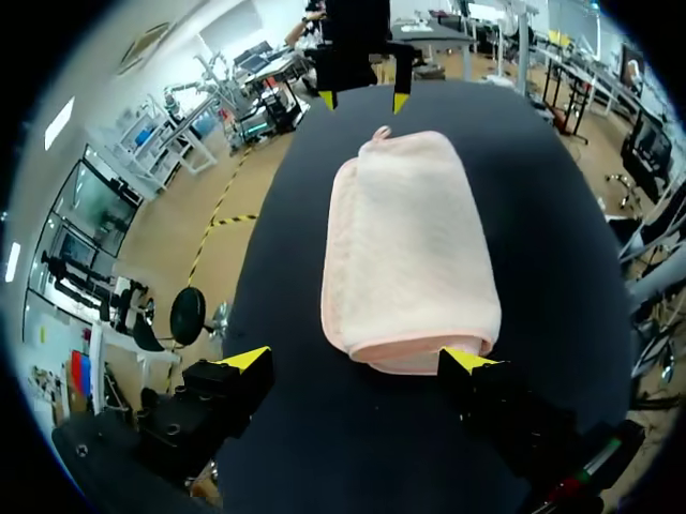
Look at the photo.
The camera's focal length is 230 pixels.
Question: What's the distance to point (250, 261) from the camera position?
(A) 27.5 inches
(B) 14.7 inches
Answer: B

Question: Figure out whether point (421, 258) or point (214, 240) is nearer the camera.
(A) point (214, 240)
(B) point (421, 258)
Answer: B

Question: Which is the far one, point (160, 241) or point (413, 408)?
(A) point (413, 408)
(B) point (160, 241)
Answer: B

